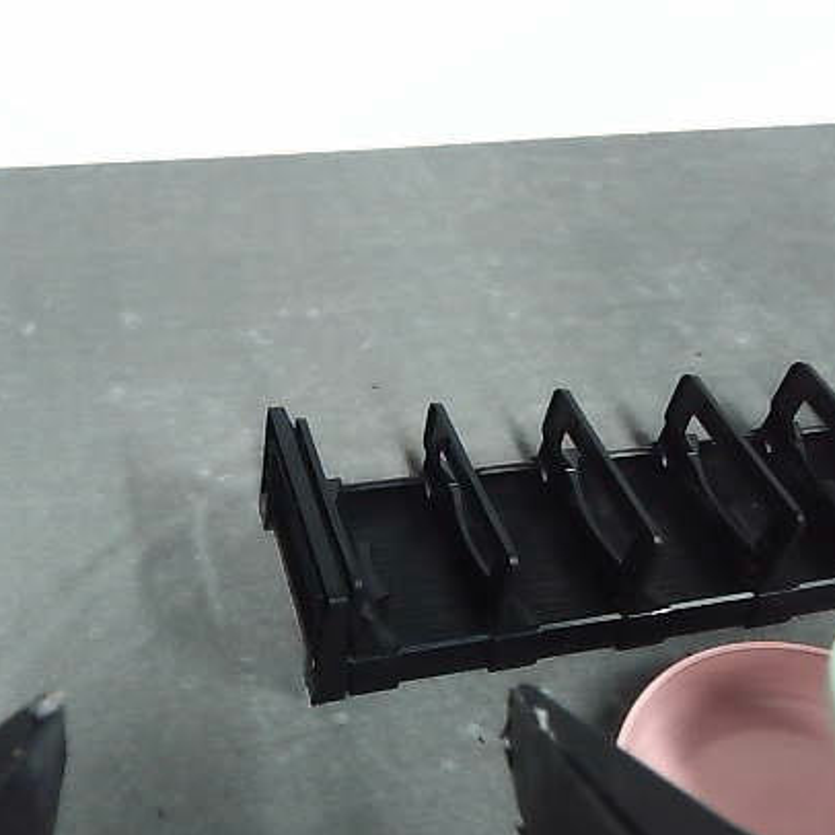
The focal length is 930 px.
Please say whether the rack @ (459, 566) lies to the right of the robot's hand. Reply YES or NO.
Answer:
YES.
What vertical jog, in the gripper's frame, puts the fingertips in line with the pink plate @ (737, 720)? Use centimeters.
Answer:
Down 17.8 cm.
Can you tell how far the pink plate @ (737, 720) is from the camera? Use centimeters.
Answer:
43.3 cm.
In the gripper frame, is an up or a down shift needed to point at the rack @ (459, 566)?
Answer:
Down.
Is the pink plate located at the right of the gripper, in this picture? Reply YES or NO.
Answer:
YES.
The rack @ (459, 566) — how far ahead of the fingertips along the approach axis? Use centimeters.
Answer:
33.1 cm.
